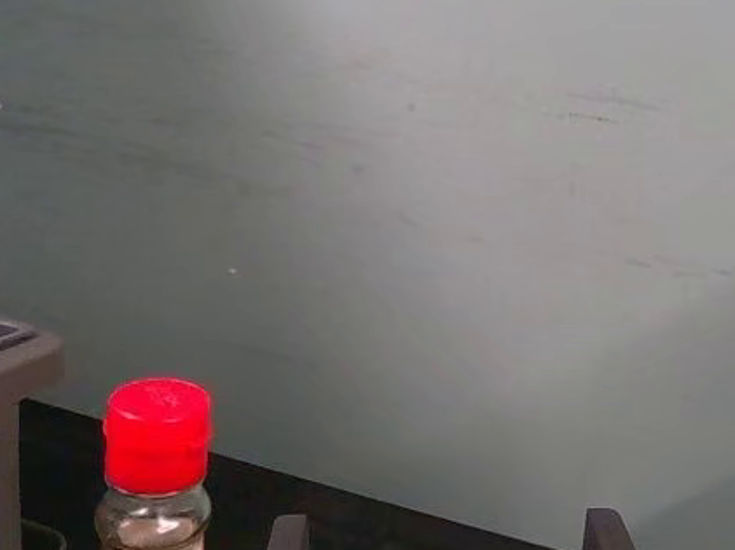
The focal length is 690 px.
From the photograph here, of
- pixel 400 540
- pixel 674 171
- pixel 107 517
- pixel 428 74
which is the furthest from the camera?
pixel 428 74

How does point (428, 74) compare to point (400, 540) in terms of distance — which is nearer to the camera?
point (400, 540)

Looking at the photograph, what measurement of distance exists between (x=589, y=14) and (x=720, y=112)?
15.0 cm

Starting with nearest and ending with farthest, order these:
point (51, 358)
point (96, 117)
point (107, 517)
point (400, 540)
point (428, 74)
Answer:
point (107, 517)
point (51, 358)
point (400, 540)
point (428, 74)
point (96, 117)

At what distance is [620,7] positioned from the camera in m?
0.617

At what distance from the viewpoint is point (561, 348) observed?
0.702 meters

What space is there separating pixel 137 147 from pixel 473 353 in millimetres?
446

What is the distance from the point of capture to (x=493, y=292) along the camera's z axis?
71.1cm

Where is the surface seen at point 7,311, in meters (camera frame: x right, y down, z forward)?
(-0.465, 0.048, 0.907)

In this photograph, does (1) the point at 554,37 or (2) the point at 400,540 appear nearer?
(2) the point at 400,540

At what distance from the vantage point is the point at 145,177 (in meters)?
0.802

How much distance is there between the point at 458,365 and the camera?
74.0cm

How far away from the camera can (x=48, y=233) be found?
0.861 m

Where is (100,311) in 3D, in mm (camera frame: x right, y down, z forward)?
(-329, 46, 863)

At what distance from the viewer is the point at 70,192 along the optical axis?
0.838 metres

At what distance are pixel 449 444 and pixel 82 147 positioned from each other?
54.6 cm

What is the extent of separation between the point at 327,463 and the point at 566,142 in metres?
0.455

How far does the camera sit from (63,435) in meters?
0.486

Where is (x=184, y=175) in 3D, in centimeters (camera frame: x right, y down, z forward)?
(-20.6, -11.2, 78.7)

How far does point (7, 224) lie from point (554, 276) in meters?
0.668

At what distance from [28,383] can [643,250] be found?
58.0 cm

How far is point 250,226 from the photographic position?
776 mm

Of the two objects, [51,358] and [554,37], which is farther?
[554,37]
